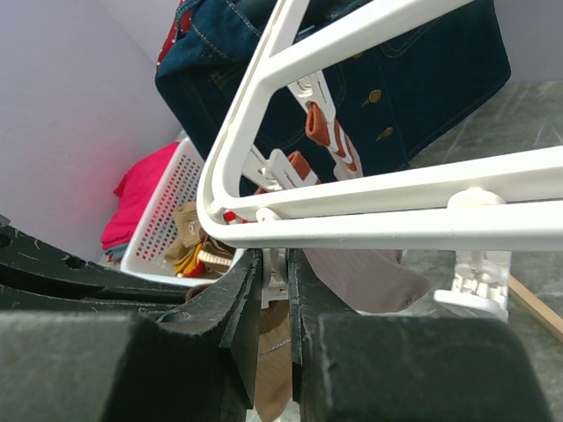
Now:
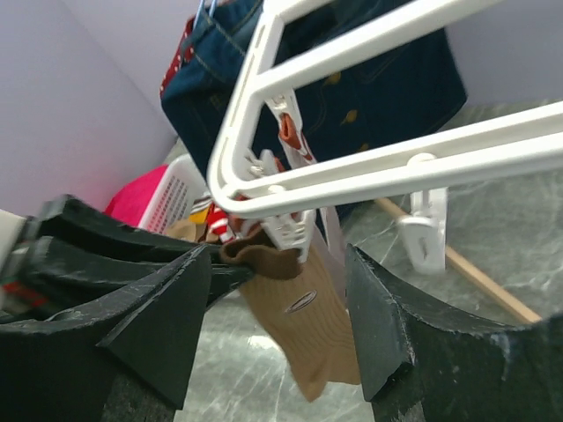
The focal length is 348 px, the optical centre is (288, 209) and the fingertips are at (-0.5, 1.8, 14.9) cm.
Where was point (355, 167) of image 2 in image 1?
[370, 198]
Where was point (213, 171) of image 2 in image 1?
[202, 179]
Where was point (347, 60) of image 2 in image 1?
[373, 36]
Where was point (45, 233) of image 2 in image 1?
out of view
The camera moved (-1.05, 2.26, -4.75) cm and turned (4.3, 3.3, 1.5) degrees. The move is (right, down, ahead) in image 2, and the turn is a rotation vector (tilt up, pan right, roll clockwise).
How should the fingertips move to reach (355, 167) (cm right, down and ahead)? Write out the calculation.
Match in image 1: (370, 198)
Lens distortion: small
Corrected for the turn = (370, 198) rotated by (-4.3, -3.3, -1.5) degrees = (349, 222)
Disparity in y = 222 - 167 = 55 px
Pixels from centre = 222 - 209 = 13 px
Depth = (focal length · move down - pixels from centre · move ahead) / disparity = (348 · 2.26 - 13 · (-4.75)) / 55 = (786.48 - (-61.75)) / 55 = 848.23 / 55 = 15.4 cm
Right of the camera = (x - centre x) · depth / focal length = (355 - 288) · 15.4 / 348 = 3.0 cm
Down from the camera = (y - centre y) · depth / focal length = (167 - 209) · 15.4 / 348 = -1.9 cm
From the fingertips = (right, down, depth) - fingertips = (3.0, -1.9, 15.4) - (-0.5, 1.8, 14.9) = (3.5, -3.7, 0.5) cm
Between the fingers? no
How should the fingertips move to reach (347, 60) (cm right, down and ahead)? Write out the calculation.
Match in image 1: (373, 36)
Lens distortion: small
Corrected for the turn = (373, 36) rotated by (-4.3, -3.3, -1.5) degrees = (346, 67)
Disparity in y = 67 - 60 = 7 px, too small to triangulate
Depth ≈ 19.7 cm
Right of the camera = (x - centre x) · depth / focal length = (347 - 288) · 19.7 / 348 = 3.3 cm
Down from the camera = (y - centre y) · depth / focal length = (60 - 209) · 19.7 / 348 = -8.4 cm
From the fingertips = (right, down, depth) - fingertips = (3.3, -8.4, 19.7) - (-0.5, 1.8, 14.9) = (3.8, -10.2, 4.8) cm
Between the fingers? no
